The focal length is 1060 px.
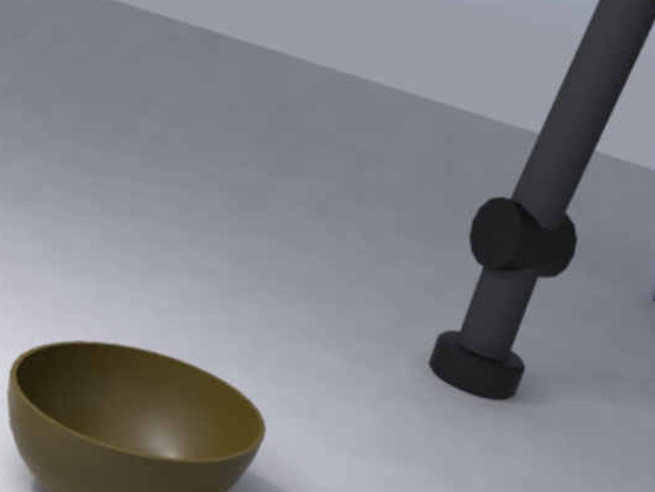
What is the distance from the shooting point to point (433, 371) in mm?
1006

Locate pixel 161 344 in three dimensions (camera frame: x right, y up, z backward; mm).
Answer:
(-136, -80, -863)

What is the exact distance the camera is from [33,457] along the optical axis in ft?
1.79

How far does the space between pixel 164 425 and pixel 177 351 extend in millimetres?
203

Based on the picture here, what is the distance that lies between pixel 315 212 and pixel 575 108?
27.38 inches

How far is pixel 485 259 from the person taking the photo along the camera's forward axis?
97.8 centimetres

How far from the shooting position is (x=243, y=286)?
1.09m

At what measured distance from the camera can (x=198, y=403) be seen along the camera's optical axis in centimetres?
65.8

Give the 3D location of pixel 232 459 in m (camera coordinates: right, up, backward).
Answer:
(-0.050, -0.112, -0.555)

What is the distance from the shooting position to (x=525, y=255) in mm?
957

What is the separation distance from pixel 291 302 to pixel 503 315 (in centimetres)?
22.9

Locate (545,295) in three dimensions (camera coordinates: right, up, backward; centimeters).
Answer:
(31.4, -7.1, -152.4)

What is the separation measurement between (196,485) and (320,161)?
5.160 ft

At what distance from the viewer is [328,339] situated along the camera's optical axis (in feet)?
3.32

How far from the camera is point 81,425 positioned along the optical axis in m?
0.64

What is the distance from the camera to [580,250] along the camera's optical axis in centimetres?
202.3

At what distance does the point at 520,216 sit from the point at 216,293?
30.6 centimetres
